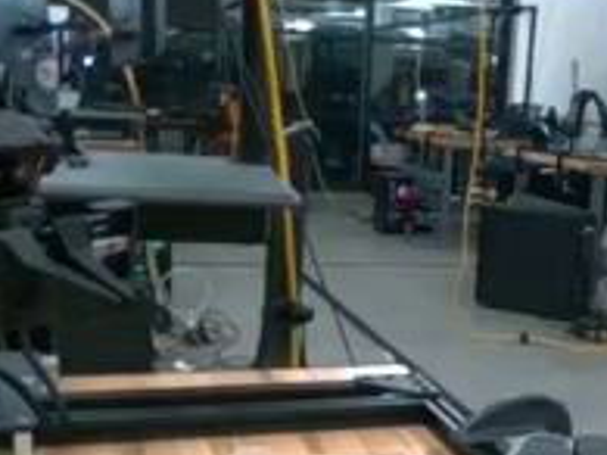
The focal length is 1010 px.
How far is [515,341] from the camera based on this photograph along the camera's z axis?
4.496 metres

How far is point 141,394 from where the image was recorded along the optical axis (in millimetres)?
865

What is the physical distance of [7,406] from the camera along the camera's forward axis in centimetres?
79.8

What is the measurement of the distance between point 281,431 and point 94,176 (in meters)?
0.263

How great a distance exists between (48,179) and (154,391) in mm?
254

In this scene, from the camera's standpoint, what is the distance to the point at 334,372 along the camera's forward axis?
3.116 ft

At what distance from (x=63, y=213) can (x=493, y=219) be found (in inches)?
167.96

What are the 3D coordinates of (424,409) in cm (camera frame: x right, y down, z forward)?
(10.6, 15.8, 85.9)

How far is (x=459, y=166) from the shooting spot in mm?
5526

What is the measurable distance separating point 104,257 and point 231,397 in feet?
0.768

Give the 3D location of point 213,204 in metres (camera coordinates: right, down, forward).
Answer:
(-0.057, -0.014, 0.693)

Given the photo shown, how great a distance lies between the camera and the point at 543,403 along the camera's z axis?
783mm

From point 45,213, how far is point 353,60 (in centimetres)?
507.1

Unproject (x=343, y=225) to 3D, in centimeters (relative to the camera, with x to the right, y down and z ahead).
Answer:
(25.8, -0.4, 606.5)

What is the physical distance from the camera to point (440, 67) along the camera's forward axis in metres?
5.531

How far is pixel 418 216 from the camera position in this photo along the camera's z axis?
5.710 m

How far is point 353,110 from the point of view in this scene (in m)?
5.669

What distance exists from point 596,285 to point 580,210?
0.386 meters
